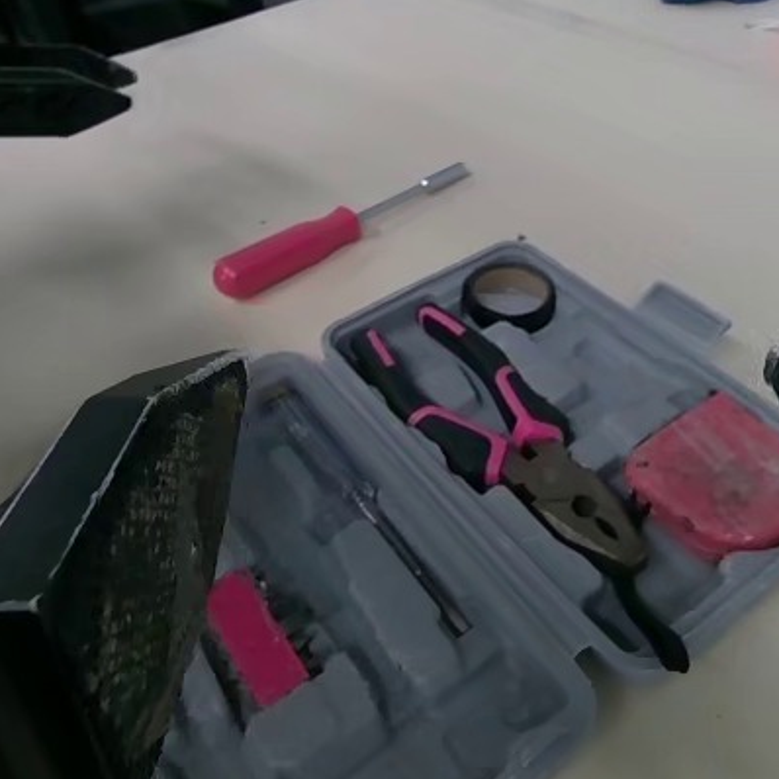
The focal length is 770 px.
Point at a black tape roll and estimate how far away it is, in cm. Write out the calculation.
Pixel: (498, 278)
Opposite edges: (462, 297), (554, 297)
Apparent size = 554 - 462 = 92 px
Real size ≈ 4.3 cm
Depth = focal length × real size / apparent size = 770 × 4.3 / 92 = 36.0 cm
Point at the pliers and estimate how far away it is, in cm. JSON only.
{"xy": [527, 460], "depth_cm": 27.9}
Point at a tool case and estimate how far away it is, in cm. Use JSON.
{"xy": [415, 709], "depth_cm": 22.2}
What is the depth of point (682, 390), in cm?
31.5
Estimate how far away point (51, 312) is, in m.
0.40
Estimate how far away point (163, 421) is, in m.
0.07
